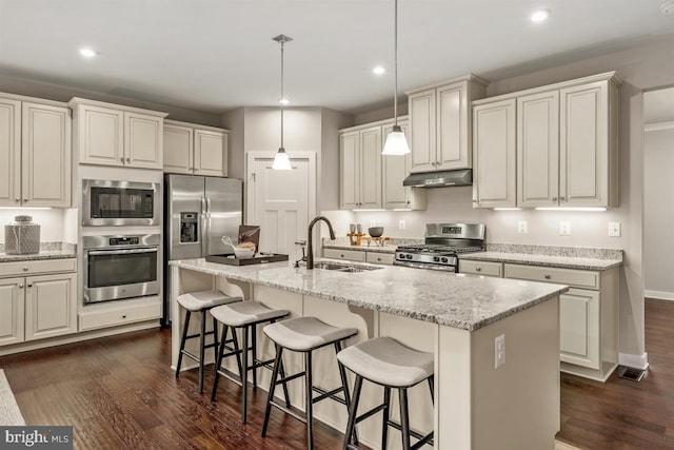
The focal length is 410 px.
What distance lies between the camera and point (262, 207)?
5.31 meters

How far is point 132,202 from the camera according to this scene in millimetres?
4492

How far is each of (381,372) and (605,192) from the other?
270cm

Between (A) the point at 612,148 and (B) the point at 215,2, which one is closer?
(B) the point at 215,2

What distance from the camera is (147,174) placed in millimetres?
4672

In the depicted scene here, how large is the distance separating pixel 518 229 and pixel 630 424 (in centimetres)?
198

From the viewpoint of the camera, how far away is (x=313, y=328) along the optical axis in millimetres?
2311

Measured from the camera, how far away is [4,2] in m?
2.77

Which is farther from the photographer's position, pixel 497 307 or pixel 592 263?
pixel 592 263

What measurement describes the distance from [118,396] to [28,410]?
517 mm

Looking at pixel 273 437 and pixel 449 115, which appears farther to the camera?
pixel 449 115

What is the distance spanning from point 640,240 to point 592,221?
0.39m

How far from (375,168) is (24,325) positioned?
3.98 m

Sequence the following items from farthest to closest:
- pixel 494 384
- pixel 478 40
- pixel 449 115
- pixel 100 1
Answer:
pixel 449 115 > pixel 478 40 > pixel 100 1 > pixel 494 384

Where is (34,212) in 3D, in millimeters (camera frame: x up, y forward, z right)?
(134, 4355, -3199)

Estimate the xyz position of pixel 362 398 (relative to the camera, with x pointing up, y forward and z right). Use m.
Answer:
(-0.96, 2.28, 0.14)

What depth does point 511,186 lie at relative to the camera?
3.87m

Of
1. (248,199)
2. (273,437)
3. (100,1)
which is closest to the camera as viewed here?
(273,437)

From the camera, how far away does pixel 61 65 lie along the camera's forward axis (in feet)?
12.8

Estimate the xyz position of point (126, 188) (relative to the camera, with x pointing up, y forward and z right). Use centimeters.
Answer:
(40, 445, -227)

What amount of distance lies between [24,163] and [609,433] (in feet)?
17.3

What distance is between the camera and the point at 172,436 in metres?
2.37

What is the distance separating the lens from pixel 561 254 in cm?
383
